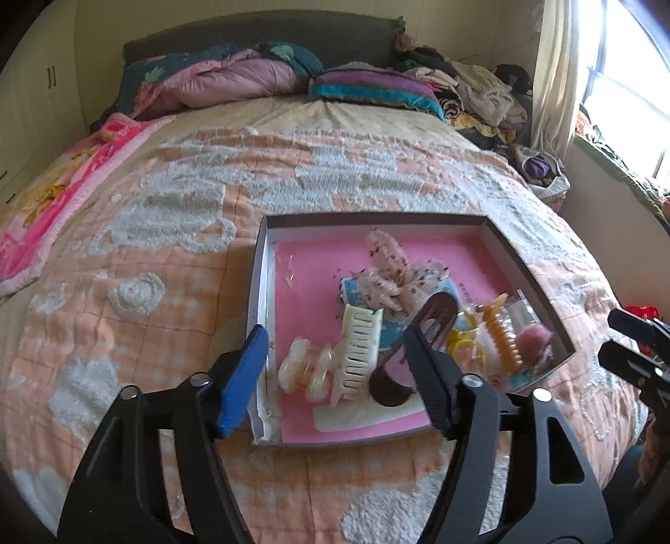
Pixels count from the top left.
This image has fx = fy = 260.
| sensor-to-orange spiral clip at <501, 335> distance | 19cm. |
| the maroon clip at <441, 308> camera depth | 19cm. |
| straight-line distance the white comb clip at <358, 347> to the dotted bow at <394, 272> | 9cm. |
| pixel <258, 263> z-depth | 23cm. |
| larger camera distance the white comb clip at <358, 347> or the dotted bow at <394, 272> | The dotted bow. |
| the pink floor at <318, 268> depth (from camera) | 27cm. |
| pixel <303, 464> depth estimate | 14cm. |
| line length the pink floor at <318, 268> to the maroon clip at <441, 308> | 13cm. |
